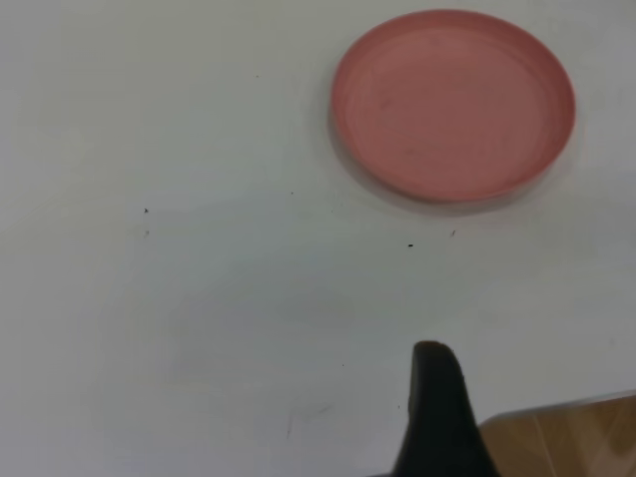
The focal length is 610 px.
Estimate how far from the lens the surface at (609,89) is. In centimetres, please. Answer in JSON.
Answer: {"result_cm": 53.1}
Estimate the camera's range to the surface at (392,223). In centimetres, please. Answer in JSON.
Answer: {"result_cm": 47.9}
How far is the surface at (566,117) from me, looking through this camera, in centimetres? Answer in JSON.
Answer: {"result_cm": 50.8}
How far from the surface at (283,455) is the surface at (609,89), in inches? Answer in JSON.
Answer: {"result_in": 15.9}
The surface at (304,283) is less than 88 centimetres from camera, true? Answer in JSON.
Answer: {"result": true}
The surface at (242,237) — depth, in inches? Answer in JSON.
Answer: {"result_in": 18.9}
